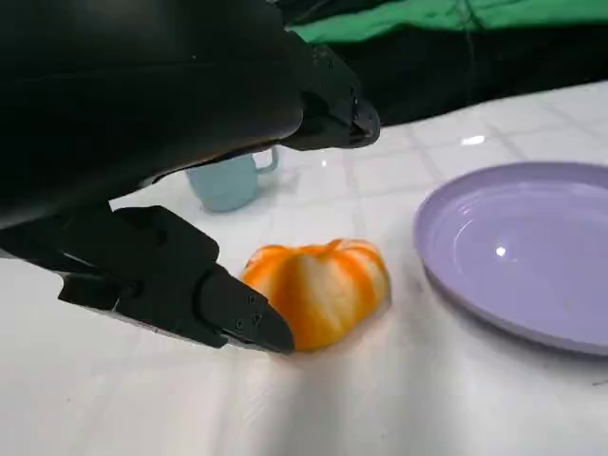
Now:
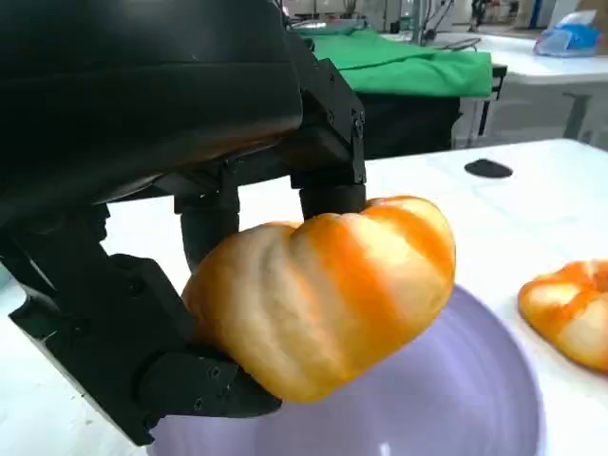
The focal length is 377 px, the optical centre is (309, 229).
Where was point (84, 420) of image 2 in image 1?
hidden
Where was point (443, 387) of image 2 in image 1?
out of view
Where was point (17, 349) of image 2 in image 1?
[288, 236]
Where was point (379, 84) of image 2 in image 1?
[540, 14]
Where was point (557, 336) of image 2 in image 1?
out of view
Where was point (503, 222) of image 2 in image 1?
out of view
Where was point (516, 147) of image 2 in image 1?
out of view
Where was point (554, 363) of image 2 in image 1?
out of view
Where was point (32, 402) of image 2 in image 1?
hidden
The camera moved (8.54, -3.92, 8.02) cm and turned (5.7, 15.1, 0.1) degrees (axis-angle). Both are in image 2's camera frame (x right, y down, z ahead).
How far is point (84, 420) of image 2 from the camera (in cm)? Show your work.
Same point in image 1: hidden, so can't triangulate
Depth by eye ≈ 20.0 cm
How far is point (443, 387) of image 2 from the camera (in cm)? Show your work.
Same point in image 1: out of view, so can't triangulate
Depth by eye ≈ 20.7 cm
